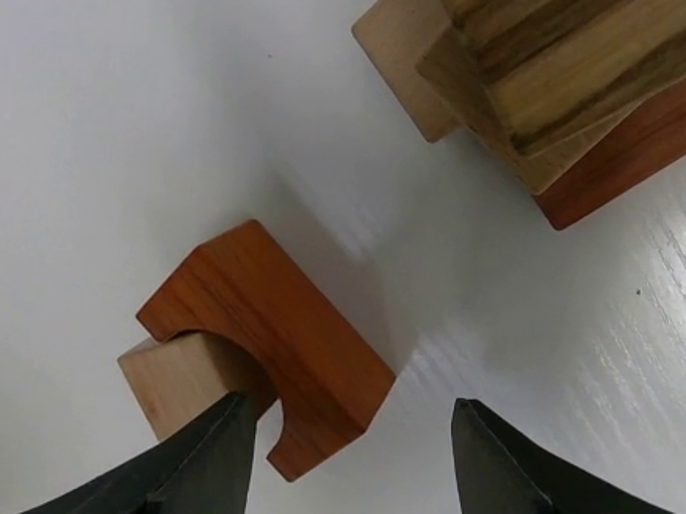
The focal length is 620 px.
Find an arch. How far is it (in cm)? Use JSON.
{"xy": [270, 342], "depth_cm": 14.8}
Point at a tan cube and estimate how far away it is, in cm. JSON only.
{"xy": [165, 386], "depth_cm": 16.2}
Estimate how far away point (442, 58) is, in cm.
9.7
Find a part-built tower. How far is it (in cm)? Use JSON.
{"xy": [583, 54], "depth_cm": 6.5}
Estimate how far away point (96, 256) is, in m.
0.191
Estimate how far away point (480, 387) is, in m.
0.166
